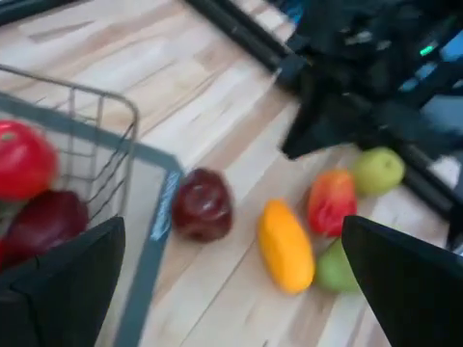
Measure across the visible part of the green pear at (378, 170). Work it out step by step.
Actual span ≈ 7.1 cm
Endpoints: (371, 149), (385, 192)
Span in the image = √((385 - 371)² + (192 - 149)²) = 45 px
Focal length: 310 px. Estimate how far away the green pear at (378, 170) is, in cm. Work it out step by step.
Depth = focal length × actual span / span in the image = 310 × 7.1 / 45 = 48.9 cm
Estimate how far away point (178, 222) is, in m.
0.344
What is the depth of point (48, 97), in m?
0.394
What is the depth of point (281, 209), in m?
0.387
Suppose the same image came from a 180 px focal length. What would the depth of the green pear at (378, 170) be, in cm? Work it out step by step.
Depth = focal length × actual span / span in the image = 180 × 7.1 / 45 = 28.4 cm
